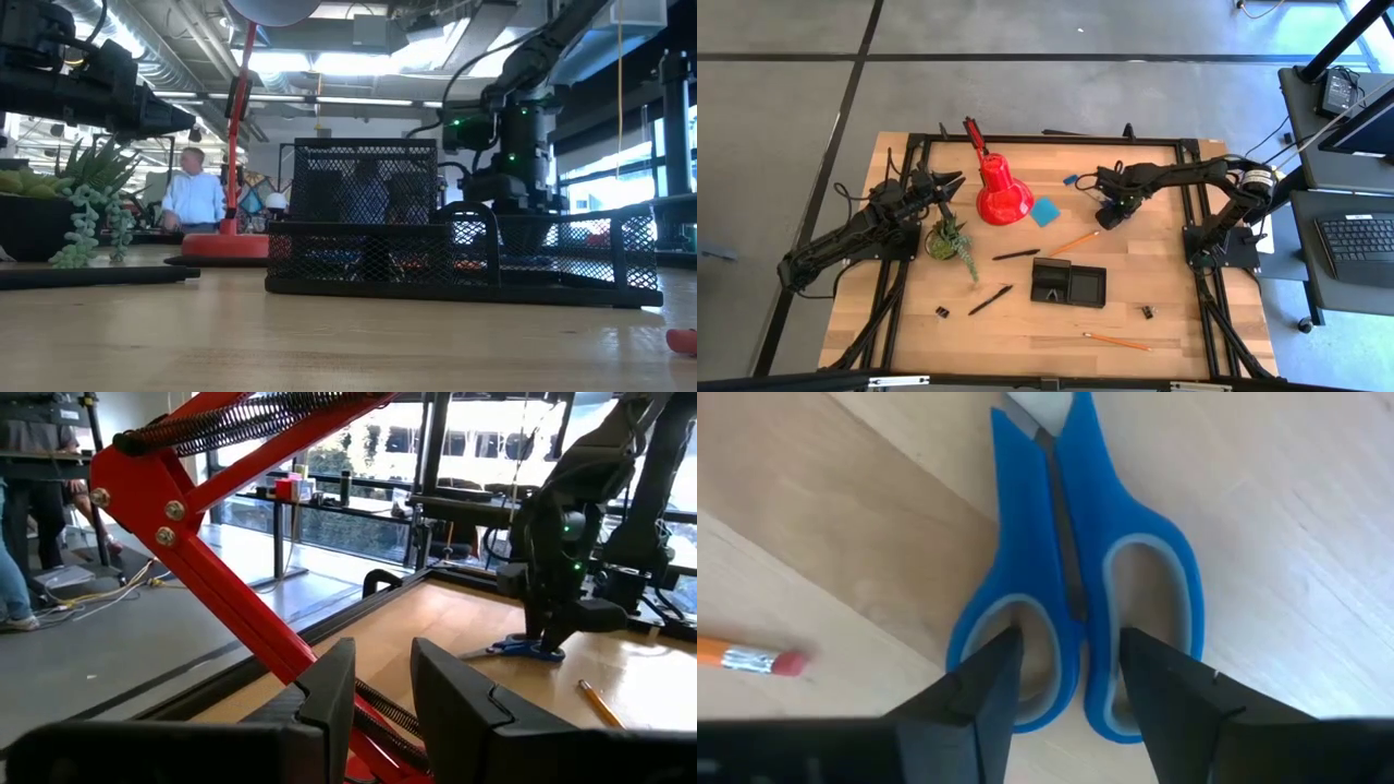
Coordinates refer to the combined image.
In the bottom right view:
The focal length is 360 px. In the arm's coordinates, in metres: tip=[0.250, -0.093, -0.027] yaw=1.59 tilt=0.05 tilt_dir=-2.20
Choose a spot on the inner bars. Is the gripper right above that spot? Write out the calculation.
Inner bars: at (1073, 615)
Spot straight below the gripper: (1078, 648)
Error right in the picture ≈ -0.002 m
Error up in the picture ≈ 0.014 m
Picture right, in the arm's axes = (cos(yaw), sin(yaw)) = (cos(1.59), sin(1.59)) = (-0.019, 1.000)
Picture up, in the arm's axes = (-sin(yaw), cos(yaw)) = (-1.000, -0.019)
Move = error right × picture right + error up × picture up = -0.002 × (-0.019, 1.000) + 0.014 × (-1.000, -0.019) = (-0.014, -0.002) m
Goal = tip + move = (0.250, -0.093) + (-0.014, -0.002) = (0.236, -0.095) m
Distance to move = √((-0.014)² + (-0.002)²) = 0.014 m
Lined up (within 0.02 m)? 0.014 < 0.02, so yes
